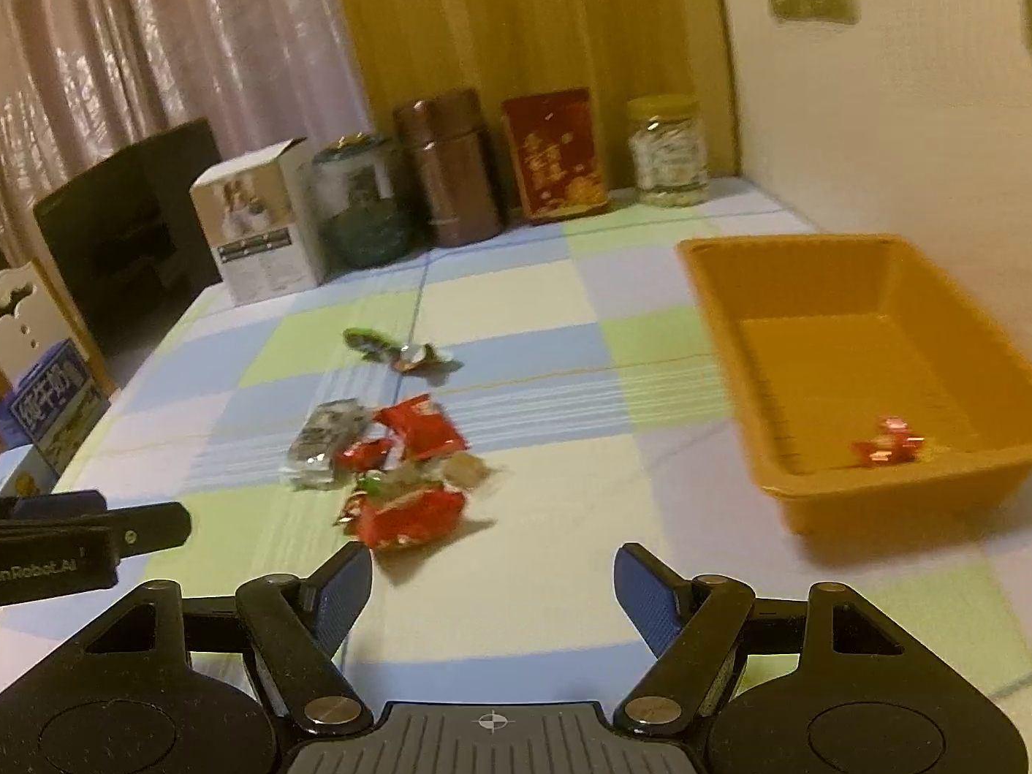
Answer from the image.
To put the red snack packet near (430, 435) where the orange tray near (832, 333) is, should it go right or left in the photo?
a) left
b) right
b)
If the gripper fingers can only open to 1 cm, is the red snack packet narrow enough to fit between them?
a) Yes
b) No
b)
